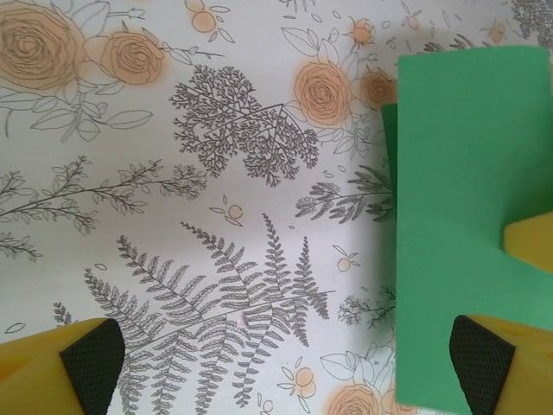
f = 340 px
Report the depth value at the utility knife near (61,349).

not in view

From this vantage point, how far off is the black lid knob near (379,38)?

not in view

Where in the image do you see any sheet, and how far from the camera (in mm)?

(467,173), 177 millimeters

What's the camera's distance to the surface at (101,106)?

around 156 millimeters

